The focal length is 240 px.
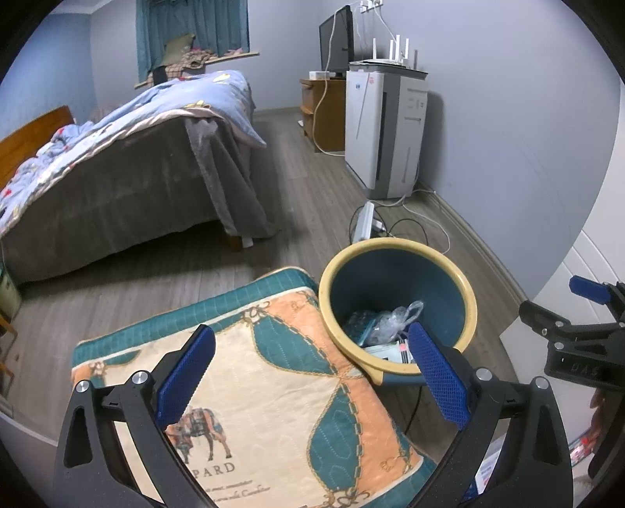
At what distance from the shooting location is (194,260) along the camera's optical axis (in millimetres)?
787

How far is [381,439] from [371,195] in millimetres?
971

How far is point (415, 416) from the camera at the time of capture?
0.418m

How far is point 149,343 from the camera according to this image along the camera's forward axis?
31.2 centimetres

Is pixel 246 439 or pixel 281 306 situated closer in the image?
pixel 246 439

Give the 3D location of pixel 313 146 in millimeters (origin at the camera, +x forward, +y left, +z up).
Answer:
(1588, -3, 795)

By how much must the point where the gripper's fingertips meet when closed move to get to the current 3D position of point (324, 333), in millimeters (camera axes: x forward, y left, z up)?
(200, -16, -73)

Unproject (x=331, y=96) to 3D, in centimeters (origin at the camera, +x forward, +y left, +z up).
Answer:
(122.5, -11.0, 98.0)

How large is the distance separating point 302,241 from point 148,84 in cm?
303.7

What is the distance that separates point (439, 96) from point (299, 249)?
85.1cm

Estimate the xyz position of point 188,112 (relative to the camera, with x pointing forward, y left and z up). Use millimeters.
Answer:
(515, 348, 404)

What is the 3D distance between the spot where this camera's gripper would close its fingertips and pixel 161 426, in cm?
9.5

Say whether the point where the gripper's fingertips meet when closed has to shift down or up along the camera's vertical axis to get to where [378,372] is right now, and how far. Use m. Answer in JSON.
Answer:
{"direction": "down", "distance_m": 0.108}

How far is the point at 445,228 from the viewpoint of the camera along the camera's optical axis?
0.879m

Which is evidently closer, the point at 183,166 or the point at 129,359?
the point at 129,359

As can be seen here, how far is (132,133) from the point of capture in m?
0.490

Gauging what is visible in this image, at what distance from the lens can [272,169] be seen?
1.310 m

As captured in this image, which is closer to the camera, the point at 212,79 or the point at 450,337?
the point at 450,337

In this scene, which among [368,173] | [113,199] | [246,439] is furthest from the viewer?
[368,173]

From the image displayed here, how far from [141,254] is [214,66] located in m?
2.658

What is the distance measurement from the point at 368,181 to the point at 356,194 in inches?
3.77

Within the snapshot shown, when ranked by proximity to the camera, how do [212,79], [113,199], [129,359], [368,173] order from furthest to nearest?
[212,79] > [368,173] > [113,199] > [129,359]

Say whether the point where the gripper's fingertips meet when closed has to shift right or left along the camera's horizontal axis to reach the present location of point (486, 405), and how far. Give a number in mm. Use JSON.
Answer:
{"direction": "right", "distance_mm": 52}

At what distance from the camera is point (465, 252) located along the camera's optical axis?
0.783 metres

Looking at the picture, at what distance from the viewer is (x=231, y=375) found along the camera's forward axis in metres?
0.295

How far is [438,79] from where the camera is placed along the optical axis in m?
0.675

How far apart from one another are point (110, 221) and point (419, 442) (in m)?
1.092
